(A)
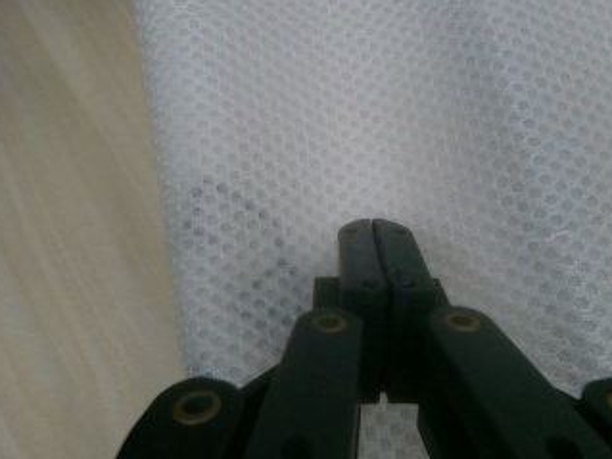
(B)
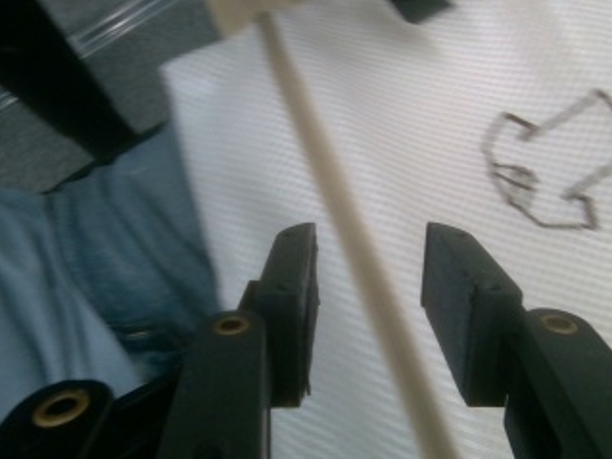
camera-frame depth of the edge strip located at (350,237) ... 7.7 in.
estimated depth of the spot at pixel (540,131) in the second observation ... 7.0 in.
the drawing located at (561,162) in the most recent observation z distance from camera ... 6.8 in.
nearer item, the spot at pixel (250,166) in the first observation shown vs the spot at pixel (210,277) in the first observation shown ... The spot at pixel (210,277) in the first observation shown.
